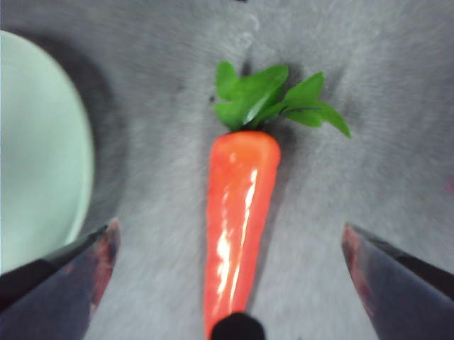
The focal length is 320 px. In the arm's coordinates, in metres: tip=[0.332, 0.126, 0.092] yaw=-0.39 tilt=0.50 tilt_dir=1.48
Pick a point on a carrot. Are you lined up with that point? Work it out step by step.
Carrot: at (238, 190)
Where the gripper would land: (245, 223)
Offset right in the image ~ -0.003 m
Offset up in the image ~ 0.018 m
Image right, in the arm's axes = (cos(yaw), sin(yaw)) = (cos(-0.39), sin(-0.39)) = (0.925, -0.380)
Image up, in the arm's axes = (-sin(yaw), cos(yaw)) = (0.380, 0.925)
Move = offset right * image right + offset up * image up = -0.003 * (0.925, -0.380) + 0.018 * (0.380, 0.925) = (0.004, 0.018) m
Goal = tip + move = (0.332, 0.126) + (0.004, 0.018) = (0.336, 0.144) m
Length of the move = sqrt(0.004**2 + 0.018**2) = 0.018 m
Lined up (within 0.02 m)? 0.018 < 0.02, so yes
